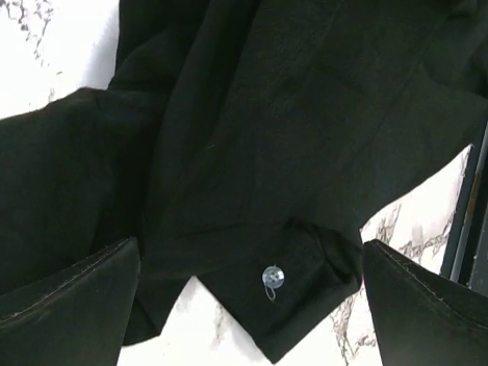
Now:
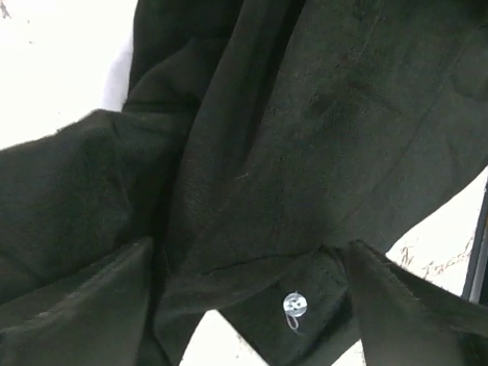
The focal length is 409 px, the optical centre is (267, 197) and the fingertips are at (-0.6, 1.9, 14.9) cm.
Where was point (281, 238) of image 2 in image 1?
[252, 208]
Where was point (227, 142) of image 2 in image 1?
[203, 117]
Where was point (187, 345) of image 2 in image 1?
[170, 311]
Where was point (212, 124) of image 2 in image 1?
[185, 101]
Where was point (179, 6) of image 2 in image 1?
out of view
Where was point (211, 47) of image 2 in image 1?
[190, 31]
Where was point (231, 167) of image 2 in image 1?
[202, 140]
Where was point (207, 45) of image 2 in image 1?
[186, 29]
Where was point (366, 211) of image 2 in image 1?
[338, 188]
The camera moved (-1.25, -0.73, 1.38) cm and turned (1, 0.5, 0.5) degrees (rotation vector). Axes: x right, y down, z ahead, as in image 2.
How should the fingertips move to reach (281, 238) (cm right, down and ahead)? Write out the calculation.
Same point in image 1: (252, 208)
Lens distortion: small
Without the rotation = (252, 208) rotated by (-1, -0.5, -0.5) degrees = (249, 215)
Parallax in x = 249 - 281 = -32 px
Pixels from centre = 249 - 267 = -18 px
Depth = (focal length · move right - pixels from centre · move ahead) / parallax = (409 · (-1.25) - (-18) · 1.38) / (-32) = (-511.25 - (-24.84)) / (-32) = -486.41 / (-32) = 15.2 cm
Right of the camera = (x - centre x) · depth / focal length = (281 - 267) · 15.2 / 409 = 0.5 cm
Down from the camera = (y - centre y) · depth / focal length = (238 - 197) · 15.2 / 409 = 1.5 cm
Offset = (right, down, depth) - fingertips = (0.5, 1.5, 15.2) - (-0.6, 1.9, 14.9) = (1.1, -0.4, 0.3) cm
Would closing now pinch that exact spot? yes
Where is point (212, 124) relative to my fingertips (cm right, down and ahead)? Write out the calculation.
Same point in image 1: (185, 101)
Lens distortion: small
Without the rotation = (185, 101) rotated by (-1, -0.5, -0.5) degrees = (181, 109)
Parallax in x = 181 - 212 = -31 px
Pixels from centre = 181 - 267 = -86 px
Depth = (focal length · move right - pixels from centre · move ahead) / parallax = (409 · (-1.25) - (-86) · 1.38) / (-31) = (-511.25 - (-118.68)) / (-31) = -392.57 / (-31) = 12.7 cm
Right of the camera = (x - centre x) · depth / focal length = (212 - 267) · 12.7 / 409 = -1.7 cm
Down from the camera = (y - centre y) · depth / focal length = (124 - 197) · 12.7 / 409 = -2.3 cm
Offset = (right, down, depth) - fingertips = (-1.7, -2.3, 12.7) - (-0.6, 1.9, 14.9) = (-1.1, -4.2, -2.2) cm
Would closing now pinch that exact spot? no
